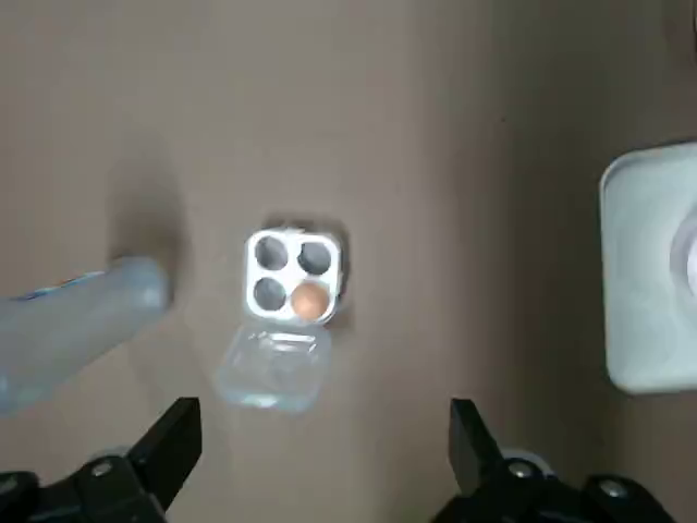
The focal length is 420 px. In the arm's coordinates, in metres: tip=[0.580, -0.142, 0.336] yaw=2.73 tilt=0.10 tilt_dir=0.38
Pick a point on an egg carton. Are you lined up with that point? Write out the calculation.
Egg carton: pixel (289, 278)
Spot straight below the gripper: (368, 254)
Error right in the picture ≈ -0.087 m
Error up in the picture ≈ -0.024 m
Picture right, in the arm's axes = (cos(yaw), sin(yaw)) = (cos(2.73), sin(2.73)) = (-0.916, 0.400)
Picture up, in the arm's axes = (-sin(yaw), cos(yaw)) = (-0.400, -0.916)
Move = error right × picture right + error up × picture up = -0.087 × (-0.916, 0.400) + (-0.024) × (-0.400, -0.916) = (0.089, -0.013) m
Goal = tip + move = (0.580, -0.142) + (0.089, -0.013) = (0.669, -0.155) m
Distance to move = √(0.089² + (-0.013)²) = 0.090 m
Lined up (within 0.02 m)? 0.090 ≥ 0.02, so no
